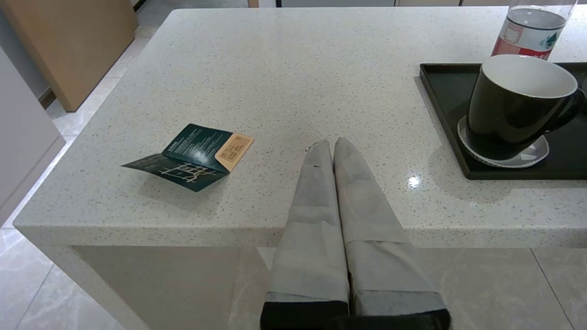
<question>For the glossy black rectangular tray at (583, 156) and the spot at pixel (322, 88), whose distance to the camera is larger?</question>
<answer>The spot at pixel (322, 88) is more distant.</answer>
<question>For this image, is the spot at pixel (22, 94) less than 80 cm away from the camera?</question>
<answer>No.</answer>
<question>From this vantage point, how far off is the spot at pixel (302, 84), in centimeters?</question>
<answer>I'd estimate 54.9 cm.</answer>
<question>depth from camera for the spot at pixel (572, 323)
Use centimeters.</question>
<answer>About 104.0 cm.</answer>
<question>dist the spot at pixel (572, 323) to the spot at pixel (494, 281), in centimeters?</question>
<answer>Somewhere around 24.0 cm.</answer>
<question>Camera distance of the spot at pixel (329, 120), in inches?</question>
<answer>I'd estimate 18.7 in.</answer>
